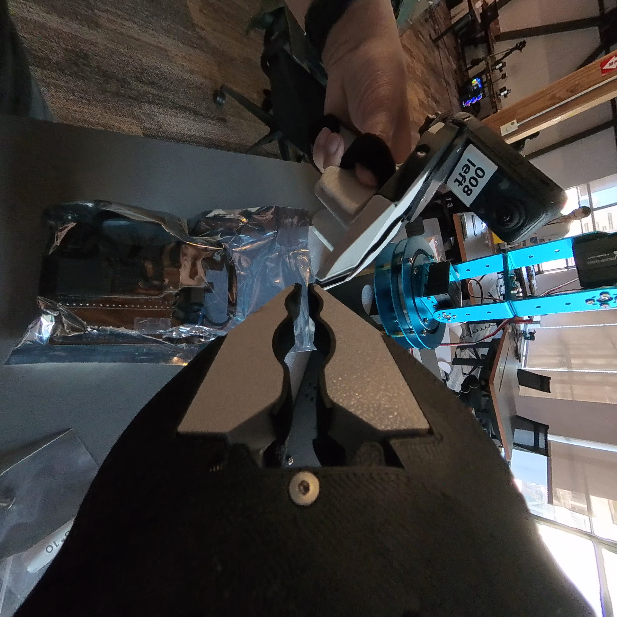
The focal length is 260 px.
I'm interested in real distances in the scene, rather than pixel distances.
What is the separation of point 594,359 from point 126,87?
734.8cm

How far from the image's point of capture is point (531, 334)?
3.86 metres

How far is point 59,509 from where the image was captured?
12.1 cm

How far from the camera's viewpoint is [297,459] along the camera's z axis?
21.3cm

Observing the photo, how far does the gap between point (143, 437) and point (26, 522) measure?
4.52 inches

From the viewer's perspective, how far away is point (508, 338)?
3.04 m

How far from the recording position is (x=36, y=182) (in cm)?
12.9

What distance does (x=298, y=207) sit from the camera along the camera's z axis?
0.872 ft

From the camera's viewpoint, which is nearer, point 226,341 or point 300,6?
point 226,341

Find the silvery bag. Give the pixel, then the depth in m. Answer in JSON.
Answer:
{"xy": [160, 277], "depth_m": 0.128}

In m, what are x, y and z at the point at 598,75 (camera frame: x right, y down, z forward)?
(2.311, -1.855, 2.060)

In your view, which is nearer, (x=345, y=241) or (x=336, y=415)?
(x=336, y=415)

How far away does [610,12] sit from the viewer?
14.602 feet

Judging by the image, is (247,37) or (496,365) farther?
(496,365)

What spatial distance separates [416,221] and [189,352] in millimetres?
1575

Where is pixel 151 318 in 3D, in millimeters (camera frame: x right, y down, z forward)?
(-77, 5, 126)

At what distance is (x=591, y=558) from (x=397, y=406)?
15.128 ft

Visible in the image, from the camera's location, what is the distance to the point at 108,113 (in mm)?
1074
